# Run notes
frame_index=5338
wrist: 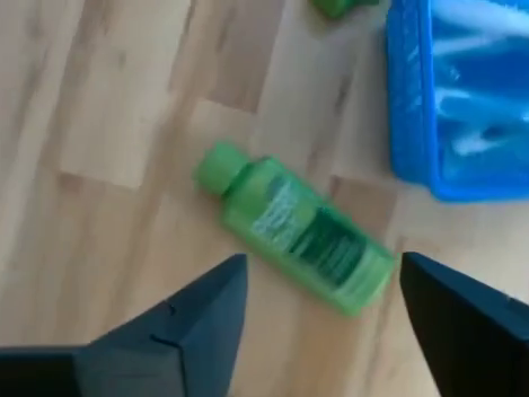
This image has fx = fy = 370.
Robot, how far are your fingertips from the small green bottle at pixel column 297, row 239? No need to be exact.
5 cm
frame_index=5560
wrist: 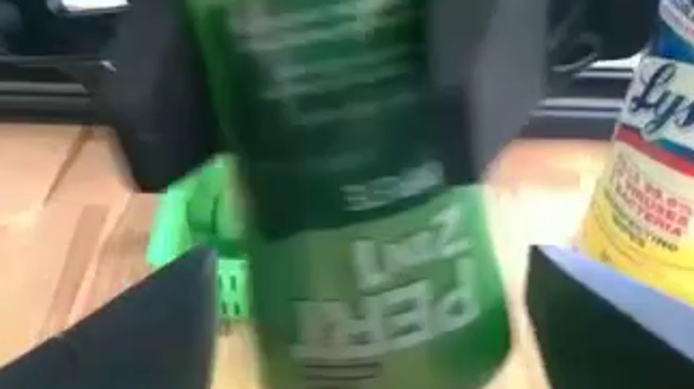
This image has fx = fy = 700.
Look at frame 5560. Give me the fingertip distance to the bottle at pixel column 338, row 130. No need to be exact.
3 cm
